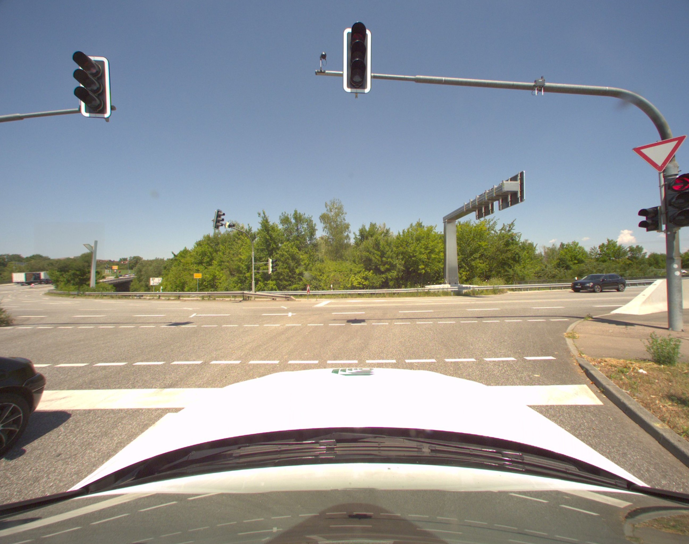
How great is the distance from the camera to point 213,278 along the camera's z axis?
129 ft

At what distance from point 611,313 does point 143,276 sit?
92.4m

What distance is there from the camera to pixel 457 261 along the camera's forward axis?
26.6m

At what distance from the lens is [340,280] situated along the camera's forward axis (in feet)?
93.3

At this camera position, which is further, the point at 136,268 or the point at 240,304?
the point at 136,268

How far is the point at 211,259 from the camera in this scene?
40494mm

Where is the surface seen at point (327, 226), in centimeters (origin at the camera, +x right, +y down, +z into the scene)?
(-330, -667, 3939)

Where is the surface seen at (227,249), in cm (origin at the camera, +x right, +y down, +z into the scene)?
(-1892, -326, 4005)

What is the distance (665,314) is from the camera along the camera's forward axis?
8.01 meters

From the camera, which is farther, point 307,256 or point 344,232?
point 344,232

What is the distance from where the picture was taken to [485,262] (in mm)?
31092

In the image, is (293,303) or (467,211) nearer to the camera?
(293,303)

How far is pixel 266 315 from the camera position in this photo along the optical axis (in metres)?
11.1

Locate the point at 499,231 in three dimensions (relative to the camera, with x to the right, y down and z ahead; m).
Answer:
(18.70, -4.79, 32.14)

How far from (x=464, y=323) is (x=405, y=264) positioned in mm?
20618

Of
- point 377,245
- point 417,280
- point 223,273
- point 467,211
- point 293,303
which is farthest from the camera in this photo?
point 223,273

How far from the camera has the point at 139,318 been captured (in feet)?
35.9

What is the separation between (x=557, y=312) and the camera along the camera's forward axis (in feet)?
31.5

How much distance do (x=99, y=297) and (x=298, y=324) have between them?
3851 centimetres

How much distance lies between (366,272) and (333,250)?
12.8 meters

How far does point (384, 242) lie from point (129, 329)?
23.8 metres

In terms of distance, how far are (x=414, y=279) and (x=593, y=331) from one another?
23.0 meters

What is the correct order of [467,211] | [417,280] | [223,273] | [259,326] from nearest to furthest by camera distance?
1. [259,326]
2. [467,211]
3. [417,280]
4. [223,273]
